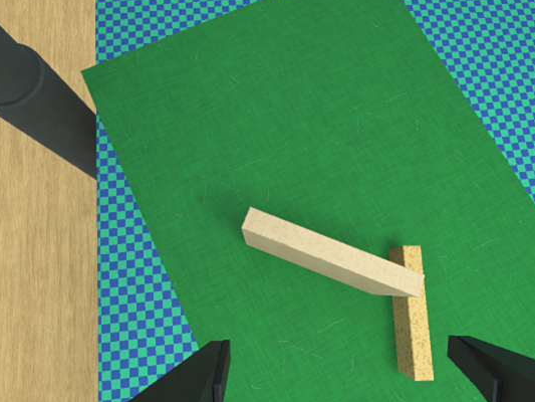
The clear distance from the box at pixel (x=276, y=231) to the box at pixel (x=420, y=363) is 15 millimeters.
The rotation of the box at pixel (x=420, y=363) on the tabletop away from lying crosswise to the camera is 89°.
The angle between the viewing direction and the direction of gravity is 14°.
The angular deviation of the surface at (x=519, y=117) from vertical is 90°.
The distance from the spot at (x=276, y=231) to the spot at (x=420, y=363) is 198 millimeters.
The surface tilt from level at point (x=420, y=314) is 0°.
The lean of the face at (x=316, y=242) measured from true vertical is 90°.
